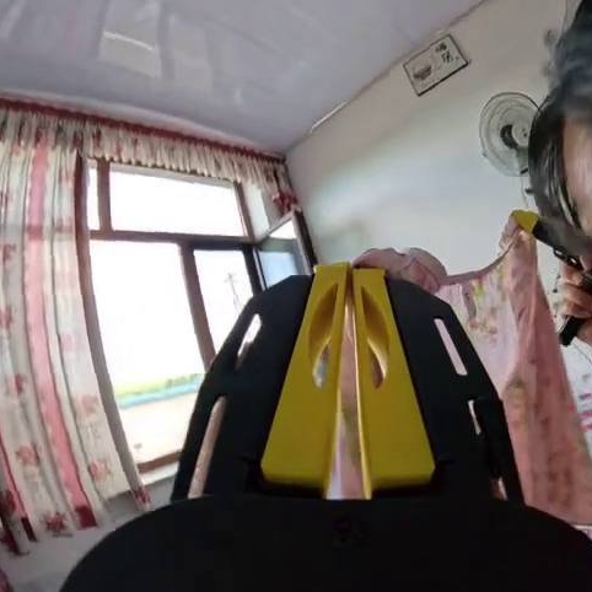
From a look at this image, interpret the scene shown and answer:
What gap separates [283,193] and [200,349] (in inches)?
52.80

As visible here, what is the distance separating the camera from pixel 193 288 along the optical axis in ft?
7.691

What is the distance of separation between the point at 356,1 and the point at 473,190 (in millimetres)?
1365

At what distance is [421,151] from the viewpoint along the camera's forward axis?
6.779ft

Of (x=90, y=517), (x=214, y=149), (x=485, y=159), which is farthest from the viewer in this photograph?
(x=214, y=149)

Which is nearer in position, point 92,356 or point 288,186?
point 92,356

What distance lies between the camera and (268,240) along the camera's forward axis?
2.749 metres

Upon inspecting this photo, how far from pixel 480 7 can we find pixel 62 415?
136.61 inches

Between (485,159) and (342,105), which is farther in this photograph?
(342,105)

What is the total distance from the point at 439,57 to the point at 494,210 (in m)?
1.184

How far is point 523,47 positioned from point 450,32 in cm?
55.3

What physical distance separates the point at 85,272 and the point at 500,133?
8.104 feet

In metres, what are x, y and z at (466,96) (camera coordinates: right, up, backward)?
(1.070, 1.295, -1.816)

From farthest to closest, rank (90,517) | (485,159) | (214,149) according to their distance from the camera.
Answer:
(214,149) → (485,159) → (90,517)

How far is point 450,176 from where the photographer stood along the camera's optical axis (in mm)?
1955

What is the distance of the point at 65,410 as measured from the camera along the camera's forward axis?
1428 millimetres

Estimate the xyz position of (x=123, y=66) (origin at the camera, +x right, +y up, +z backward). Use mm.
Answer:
(-1027, 1238, -1573)

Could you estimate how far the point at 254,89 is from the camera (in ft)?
6.803

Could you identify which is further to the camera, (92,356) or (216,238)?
(216,238)

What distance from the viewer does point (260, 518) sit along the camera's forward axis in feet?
0.171

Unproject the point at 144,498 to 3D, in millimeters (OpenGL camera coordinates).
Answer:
(-772, -986, -1485)

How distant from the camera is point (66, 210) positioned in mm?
1645

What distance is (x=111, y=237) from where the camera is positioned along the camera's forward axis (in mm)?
1997
